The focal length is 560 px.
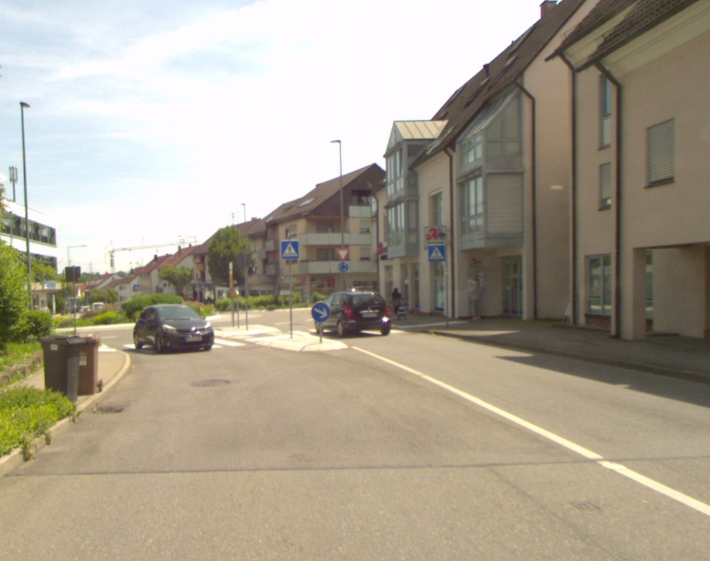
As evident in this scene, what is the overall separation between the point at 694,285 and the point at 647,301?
146cm

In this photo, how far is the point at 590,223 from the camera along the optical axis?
19.7 m

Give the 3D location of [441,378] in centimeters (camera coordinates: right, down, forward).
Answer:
(136, 172, 1027)

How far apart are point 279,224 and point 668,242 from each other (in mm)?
51888

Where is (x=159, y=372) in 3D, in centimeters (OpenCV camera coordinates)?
(-456, 211, 1219)

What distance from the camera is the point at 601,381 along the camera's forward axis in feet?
31.8

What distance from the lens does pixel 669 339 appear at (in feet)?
49.2

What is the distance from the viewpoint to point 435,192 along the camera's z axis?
2888 centimetres

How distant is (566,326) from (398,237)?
45.4ft

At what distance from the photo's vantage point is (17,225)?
6006 centimetres

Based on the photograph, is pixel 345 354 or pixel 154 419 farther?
pixel 345 354

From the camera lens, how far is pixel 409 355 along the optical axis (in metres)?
13.5

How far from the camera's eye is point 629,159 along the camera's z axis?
50.0ft

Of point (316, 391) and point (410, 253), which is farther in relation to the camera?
point (410, 253)

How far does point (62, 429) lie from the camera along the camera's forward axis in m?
6.23

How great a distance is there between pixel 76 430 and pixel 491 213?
64.2 ft

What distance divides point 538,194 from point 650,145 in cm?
910

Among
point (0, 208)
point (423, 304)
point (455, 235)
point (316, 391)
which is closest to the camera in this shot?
point (316, 391)

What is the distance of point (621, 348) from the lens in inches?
519

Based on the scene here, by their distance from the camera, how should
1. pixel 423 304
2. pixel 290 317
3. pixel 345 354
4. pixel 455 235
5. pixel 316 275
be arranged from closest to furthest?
pixel 345 354, pixel 455 235, pixel 423 304, pixel 290 317, pixel 316 275

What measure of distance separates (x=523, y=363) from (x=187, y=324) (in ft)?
30.5

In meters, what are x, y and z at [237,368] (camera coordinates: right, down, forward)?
(-2.68, 1.94, 12.06)

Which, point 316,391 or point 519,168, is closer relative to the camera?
point 316,391
